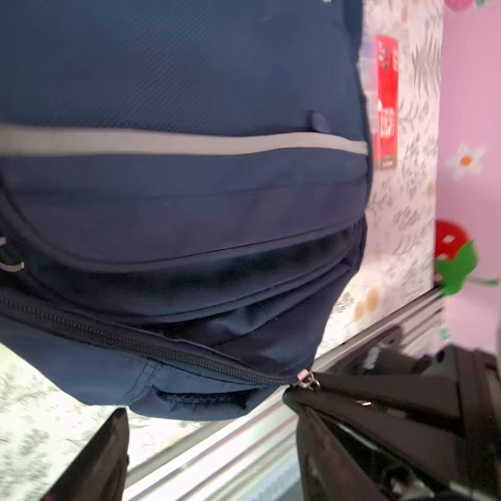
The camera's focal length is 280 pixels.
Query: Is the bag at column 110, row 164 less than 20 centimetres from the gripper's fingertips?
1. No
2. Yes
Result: 2
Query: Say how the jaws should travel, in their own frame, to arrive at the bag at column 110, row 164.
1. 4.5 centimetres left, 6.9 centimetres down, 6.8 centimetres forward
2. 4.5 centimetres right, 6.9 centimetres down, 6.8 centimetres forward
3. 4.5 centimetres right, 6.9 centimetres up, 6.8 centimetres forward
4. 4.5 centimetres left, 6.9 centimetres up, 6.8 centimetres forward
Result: 4
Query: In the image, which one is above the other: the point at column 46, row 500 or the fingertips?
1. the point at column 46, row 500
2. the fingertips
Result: 2
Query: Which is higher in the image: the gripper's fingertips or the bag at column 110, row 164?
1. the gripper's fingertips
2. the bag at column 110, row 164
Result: 2
